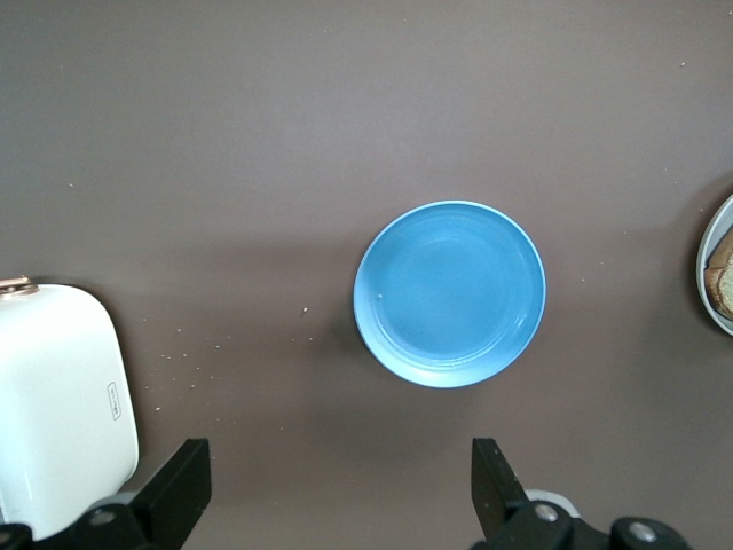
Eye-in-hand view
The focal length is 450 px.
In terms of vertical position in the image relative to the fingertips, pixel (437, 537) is further down.
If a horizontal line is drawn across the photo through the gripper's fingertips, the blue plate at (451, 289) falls above it.
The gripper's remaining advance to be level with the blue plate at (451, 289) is 31.2 cm.
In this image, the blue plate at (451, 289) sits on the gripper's right.
